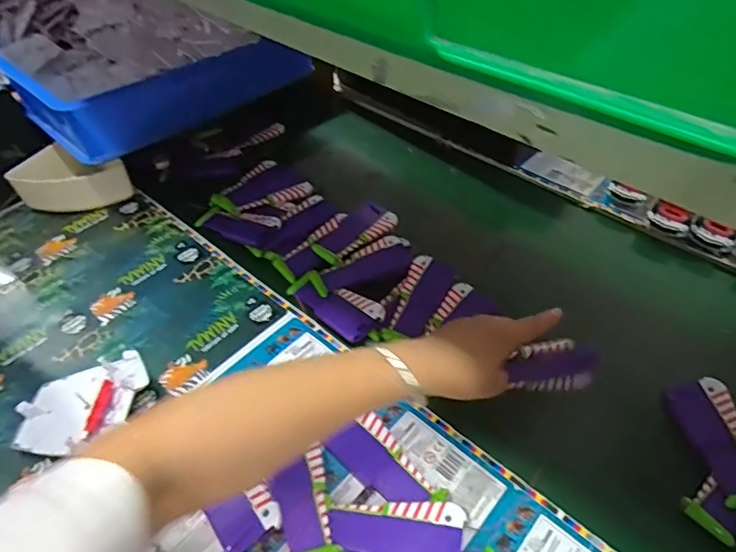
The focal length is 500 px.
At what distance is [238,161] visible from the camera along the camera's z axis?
77.1 centimetres

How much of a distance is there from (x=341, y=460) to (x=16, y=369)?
1.120ft

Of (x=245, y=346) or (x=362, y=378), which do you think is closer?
(x=362, y=378)

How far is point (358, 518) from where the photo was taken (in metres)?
0.40

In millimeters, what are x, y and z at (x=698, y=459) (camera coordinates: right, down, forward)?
(292, 163, 437)

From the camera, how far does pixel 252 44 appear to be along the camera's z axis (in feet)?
2.15

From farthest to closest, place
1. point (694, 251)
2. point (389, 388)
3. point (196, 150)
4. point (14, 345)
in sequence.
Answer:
point (196, 150), point (694, 251), point (14, 345), point (389, 388)

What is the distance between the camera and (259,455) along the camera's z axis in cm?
32.6

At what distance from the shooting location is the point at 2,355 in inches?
20.59

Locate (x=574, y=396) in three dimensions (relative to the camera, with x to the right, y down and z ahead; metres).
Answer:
(0.200, 0.117, 0.482)

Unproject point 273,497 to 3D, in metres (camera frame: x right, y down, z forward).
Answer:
(-0.076, 0.178, 0.404)

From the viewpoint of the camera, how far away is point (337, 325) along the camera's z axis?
53.9 cm

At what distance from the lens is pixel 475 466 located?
440 mm

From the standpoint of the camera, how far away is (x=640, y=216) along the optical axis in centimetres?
66.3

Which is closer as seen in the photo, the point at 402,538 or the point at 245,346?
the point at 402,538

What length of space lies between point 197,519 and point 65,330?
271 mm

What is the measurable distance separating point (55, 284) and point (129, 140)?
18.9cm

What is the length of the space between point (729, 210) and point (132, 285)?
57.7 centimetres

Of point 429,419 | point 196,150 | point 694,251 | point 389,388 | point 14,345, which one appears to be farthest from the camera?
point 196,150

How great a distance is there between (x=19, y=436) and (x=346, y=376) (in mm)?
327

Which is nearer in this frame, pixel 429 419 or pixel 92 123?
pixel 429 419

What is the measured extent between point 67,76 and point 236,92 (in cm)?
21.5

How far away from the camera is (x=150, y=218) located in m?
0.67
